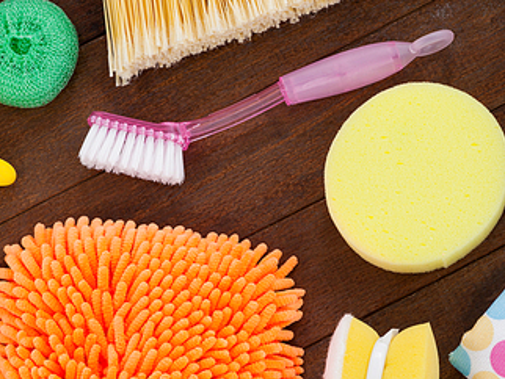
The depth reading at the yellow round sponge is 60.6cm.
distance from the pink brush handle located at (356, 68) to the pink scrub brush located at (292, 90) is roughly 4.3cm
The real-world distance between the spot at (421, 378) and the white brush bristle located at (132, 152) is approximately 23.2cm.
